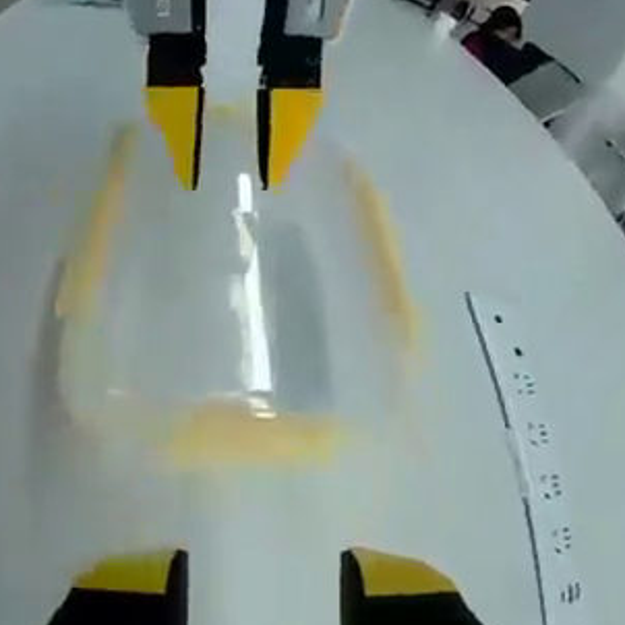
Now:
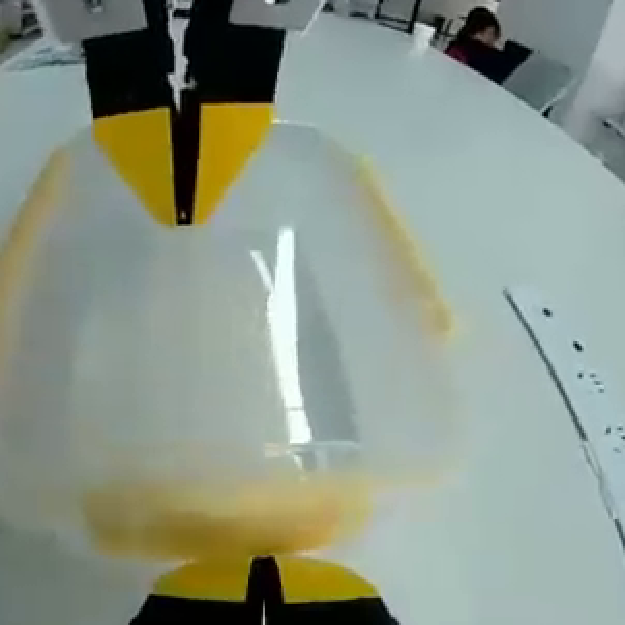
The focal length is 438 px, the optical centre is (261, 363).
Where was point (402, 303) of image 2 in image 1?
[375, 290]
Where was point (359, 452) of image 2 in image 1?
[324, 404]
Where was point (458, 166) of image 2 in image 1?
[449, 171]
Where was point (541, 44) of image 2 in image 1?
[560, 53]
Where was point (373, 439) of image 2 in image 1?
[336, 396]
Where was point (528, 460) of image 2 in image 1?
[456, 434]
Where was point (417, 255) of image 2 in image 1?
[395, 250]
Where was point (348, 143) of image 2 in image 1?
[354, 134]
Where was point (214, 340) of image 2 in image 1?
[222, 299]
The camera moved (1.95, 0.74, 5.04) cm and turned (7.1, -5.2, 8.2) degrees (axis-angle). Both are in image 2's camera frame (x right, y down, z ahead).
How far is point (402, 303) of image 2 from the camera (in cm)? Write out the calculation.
Same point in image 1: (375, 290)
Lens distortion: too large to triangulate
Depth ~ 23.8 cm
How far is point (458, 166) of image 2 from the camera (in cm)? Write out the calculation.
Same point in image 1: (449, 171)
Lens distortion: too large to triangulate
Depth ~ 38.4 cm
